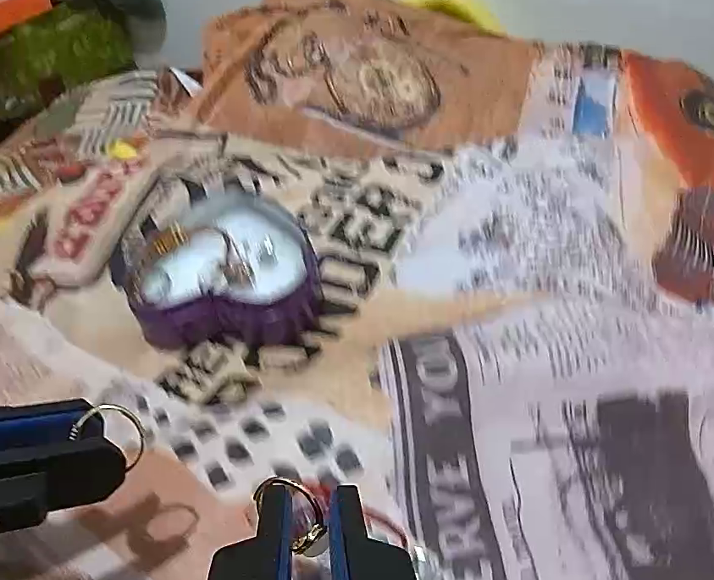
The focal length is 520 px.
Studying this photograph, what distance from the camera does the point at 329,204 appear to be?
1.091 feet

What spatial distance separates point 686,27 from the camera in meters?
1.004

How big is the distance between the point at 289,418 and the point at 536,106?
1.824ft

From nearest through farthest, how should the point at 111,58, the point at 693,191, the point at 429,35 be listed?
1. the point at 693,191
2. the point at 429,35
3. the point at 111,58

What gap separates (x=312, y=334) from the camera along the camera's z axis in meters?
0.265

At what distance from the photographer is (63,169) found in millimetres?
388

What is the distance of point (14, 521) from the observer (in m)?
0.088

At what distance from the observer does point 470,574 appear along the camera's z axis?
14.2cm

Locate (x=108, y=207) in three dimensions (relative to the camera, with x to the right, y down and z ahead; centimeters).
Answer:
(-16.9, -6.2, 33.2)

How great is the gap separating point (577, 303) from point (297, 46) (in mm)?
456

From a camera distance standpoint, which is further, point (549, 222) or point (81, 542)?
point (549, 222)

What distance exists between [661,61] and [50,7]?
1.481 m

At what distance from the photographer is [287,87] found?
0.535 m

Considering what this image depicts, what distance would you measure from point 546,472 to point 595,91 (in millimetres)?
597

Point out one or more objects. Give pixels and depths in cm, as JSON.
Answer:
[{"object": "orange box", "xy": [3, 13], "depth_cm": 107.2}]

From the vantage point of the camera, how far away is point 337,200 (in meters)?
0.335

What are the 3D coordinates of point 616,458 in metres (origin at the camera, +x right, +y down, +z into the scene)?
(0.105, 0.062, 0.183)

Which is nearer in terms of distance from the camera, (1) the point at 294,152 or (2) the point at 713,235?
(2) the point at 713,235
